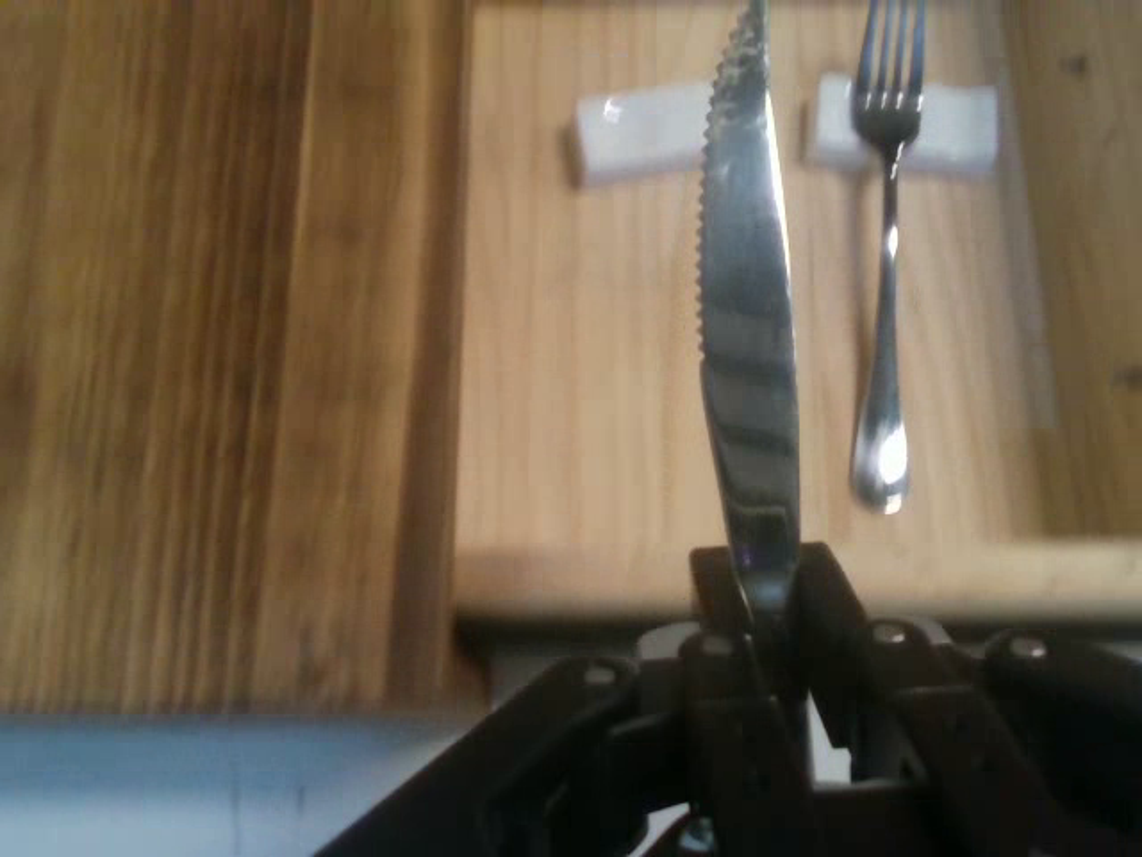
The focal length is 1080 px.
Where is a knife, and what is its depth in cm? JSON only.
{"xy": [743, 245], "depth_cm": 15.7}
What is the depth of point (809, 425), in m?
0.430
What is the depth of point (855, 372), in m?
0.436
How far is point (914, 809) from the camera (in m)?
0.106
